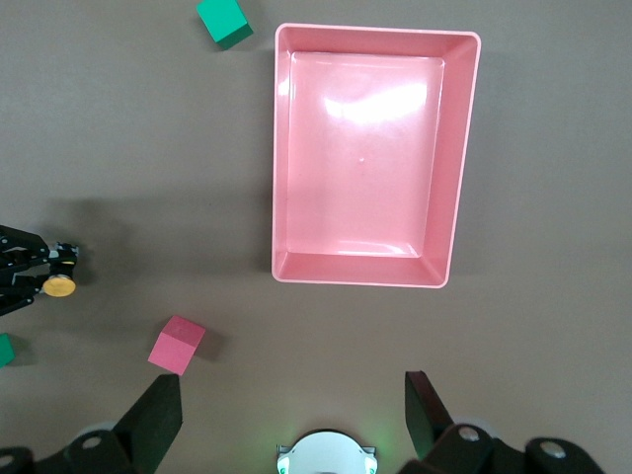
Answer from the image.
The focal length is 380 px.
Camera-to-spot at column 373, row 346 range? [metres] 0.664m
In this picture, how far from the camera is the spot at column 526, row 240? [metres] 0.608m
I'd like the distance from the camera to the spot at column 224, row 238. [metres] 0.615m
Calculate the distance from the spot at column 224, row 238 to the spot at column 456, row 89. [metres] 0.403m
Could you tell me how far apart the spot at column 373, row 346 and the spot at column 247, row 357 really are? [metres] 0.224m
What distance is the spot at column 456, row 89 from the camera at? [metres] 0.499m
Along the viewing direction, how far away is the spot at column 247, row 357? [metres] 0.675m
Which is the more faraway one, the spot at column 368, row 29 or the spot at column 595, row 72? the spot at column 595, row 72
